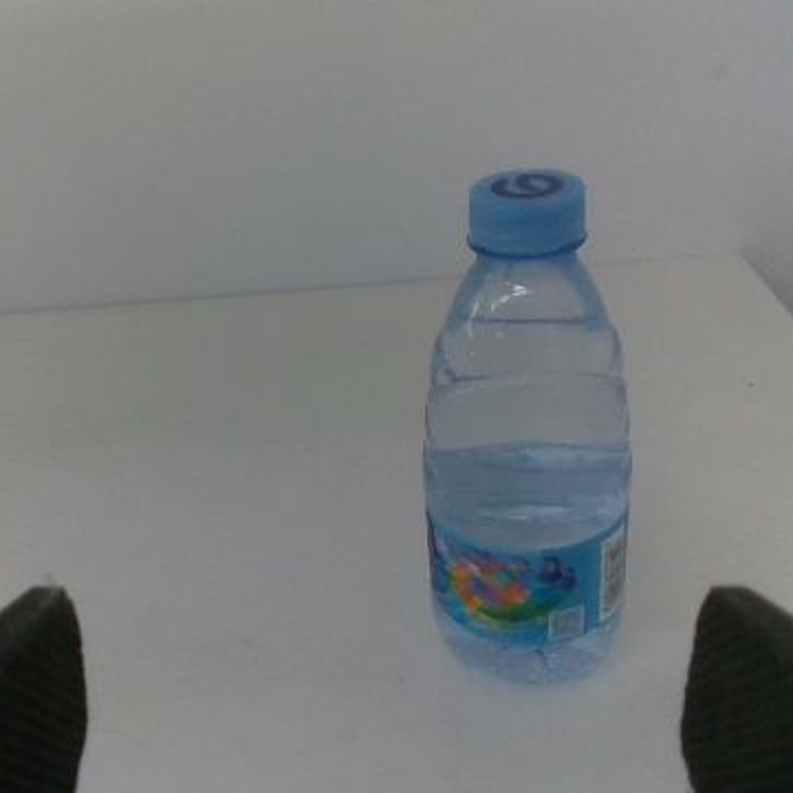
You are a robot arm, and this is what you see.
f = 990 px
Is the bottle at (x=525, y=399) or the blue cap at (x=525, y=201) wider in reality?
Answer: bottle
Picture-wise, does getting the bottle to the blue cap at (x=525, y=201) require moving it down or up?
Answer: up
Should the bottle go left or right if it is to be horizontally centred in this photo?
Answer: left
